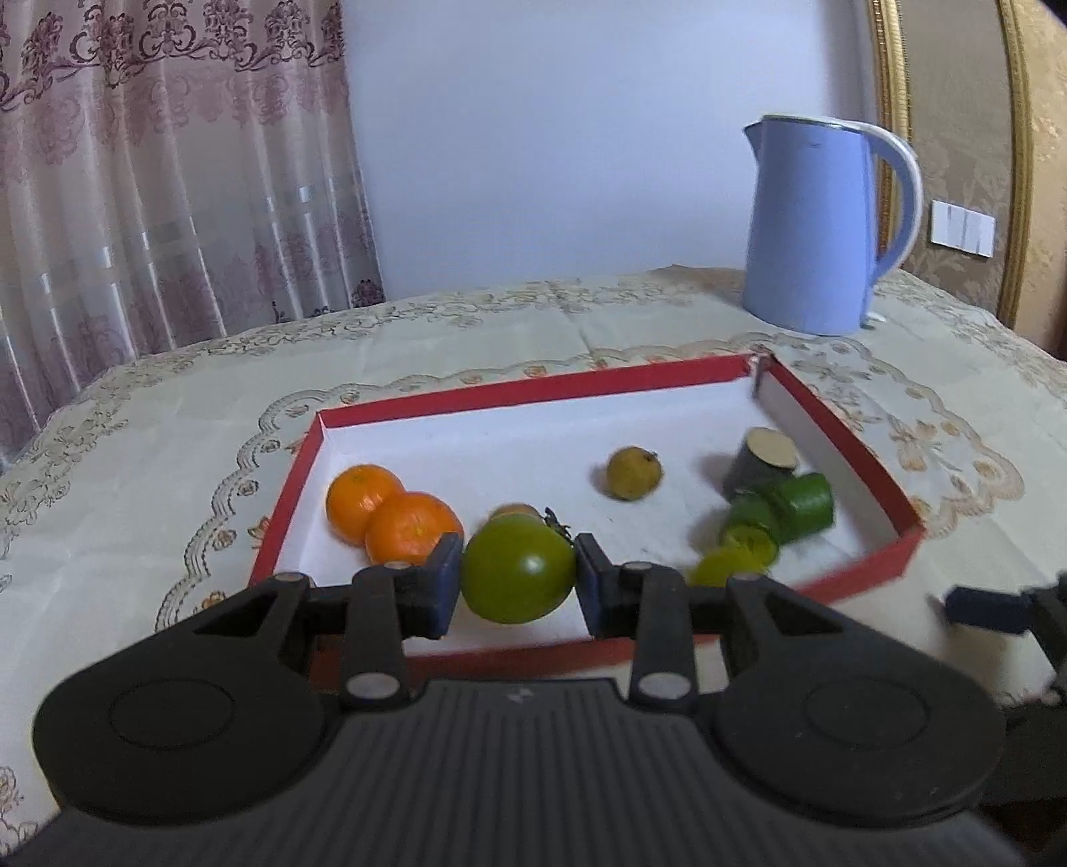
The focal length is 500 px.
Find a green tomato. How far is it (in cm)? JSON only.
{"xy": [517, 573], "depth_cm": 13.1}
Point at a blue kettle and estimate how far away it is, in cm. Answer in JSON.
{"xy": [813, 269], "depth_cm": 42.4}
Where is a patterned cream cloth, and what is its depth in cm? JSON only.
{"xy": [135, 510], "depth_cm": 28.2}
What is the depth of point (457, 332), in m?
0.496
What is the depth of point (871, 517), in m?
0.215
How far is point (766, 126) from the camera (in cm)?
39.9
